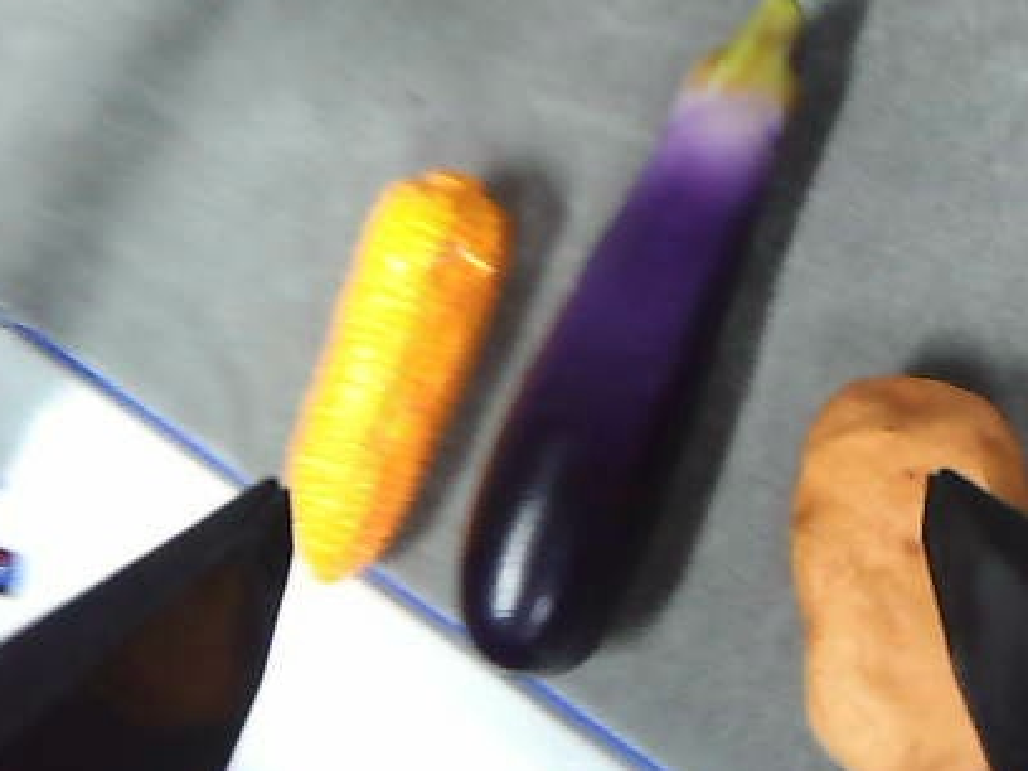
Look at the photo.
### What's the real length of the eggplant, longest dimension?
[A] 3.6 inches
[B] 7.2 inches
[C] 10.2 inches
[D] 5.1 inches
[B] 7.2 inches

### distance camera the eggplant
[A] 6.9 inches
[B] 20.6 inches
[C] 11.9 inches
[C] 11.9 inches

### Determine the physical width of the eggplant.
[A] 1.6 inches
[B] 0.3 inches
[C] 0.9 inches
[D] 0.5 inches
[A] 1.6 inches

